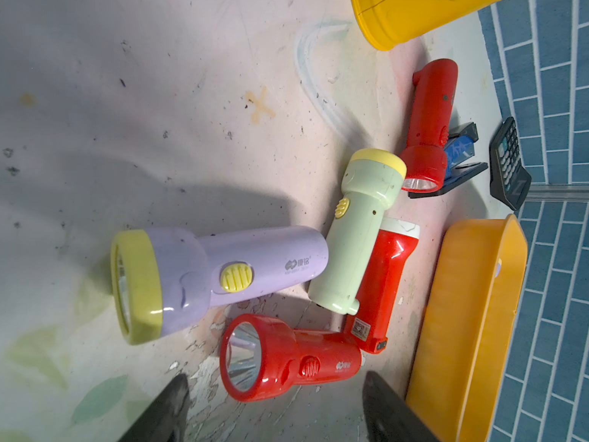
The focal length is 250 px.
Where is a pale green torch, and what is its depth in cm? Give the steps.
Position in the image: (357, 240)
Opposite edges: (330, 309), (383, 150)
Size in the image = √((383 − 330)² + (309 − 150)²) = 168 px
Actual size ≈ 11.9 cm
Distance from the camera = focal length × actual size ÷ size in the image = 250 × 11.9 ÷ 168 = 17.7 cm
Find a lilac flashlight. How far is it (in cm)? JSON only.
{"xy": [227, 275], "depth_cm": 12.0}
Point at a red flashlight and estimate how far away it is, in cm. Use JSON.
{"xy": [286, 358], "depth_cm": 14.7}
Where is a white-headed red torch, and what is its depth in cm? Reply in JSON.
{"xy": [381, 287], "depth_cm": 23.0}
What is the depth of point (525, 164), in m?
0.650
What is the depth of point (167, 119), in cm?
13.2
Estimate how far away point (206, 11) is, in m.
0.137
